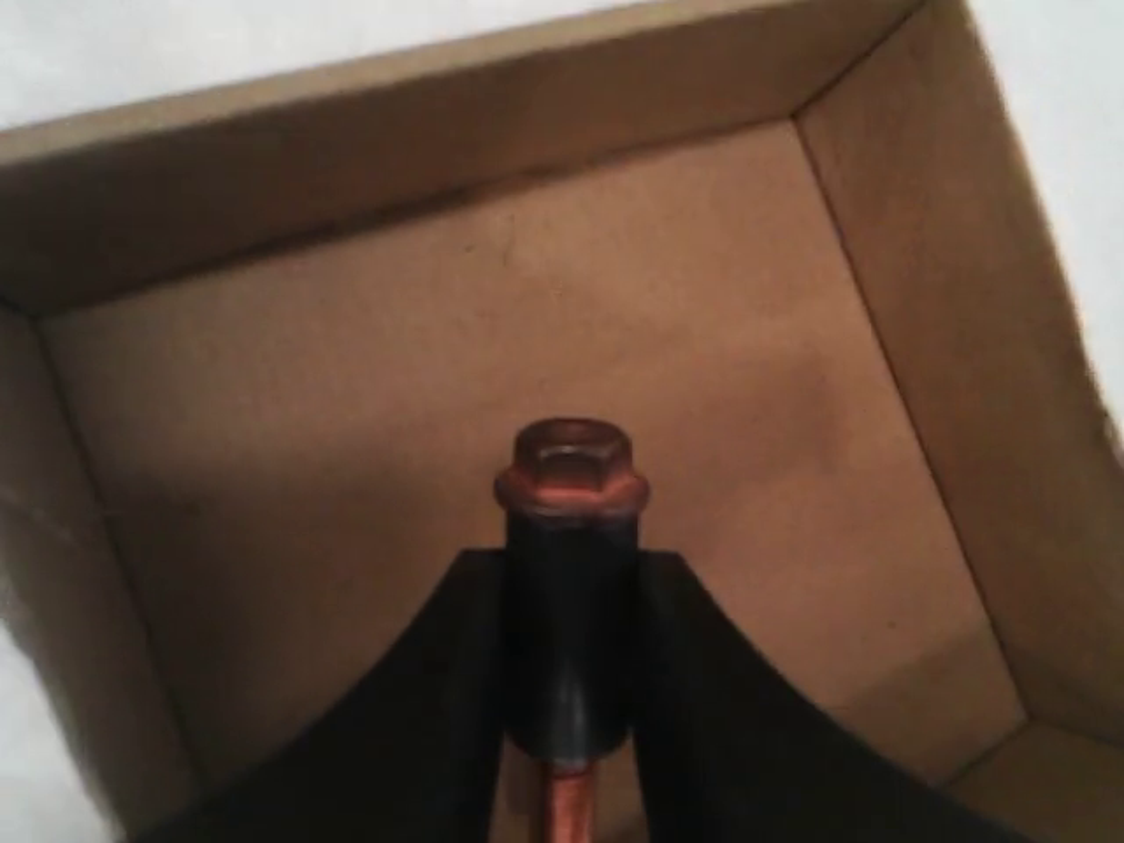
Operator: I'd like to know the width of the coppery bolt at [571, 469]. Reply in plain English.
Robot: Something like 0.6 inches.
